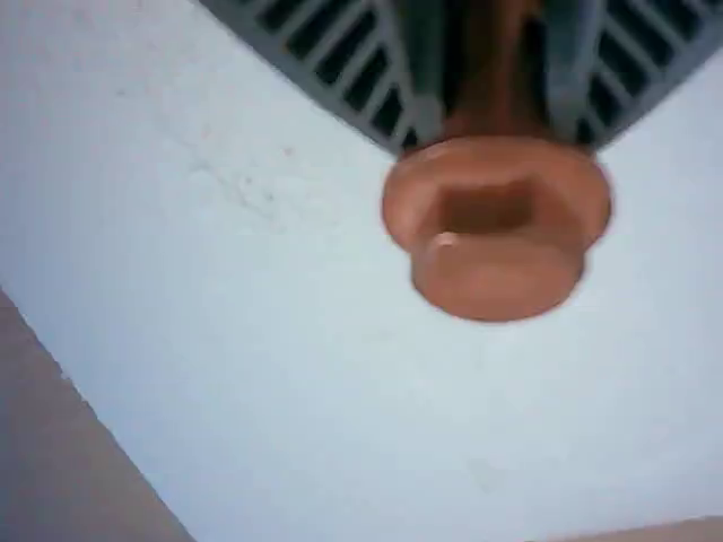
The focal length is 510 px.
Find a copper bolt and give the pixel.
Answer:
[498,226]

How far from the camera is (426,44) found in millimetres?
65

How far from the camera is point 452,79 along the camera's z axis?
0.07m

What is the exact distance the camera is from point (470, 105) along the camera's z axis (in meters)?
0.07

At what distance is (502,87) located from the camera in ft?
0.23

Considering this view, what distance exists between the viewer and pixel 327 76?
6.6cm

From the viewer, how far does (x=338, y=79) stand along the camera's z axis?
2.63 inches
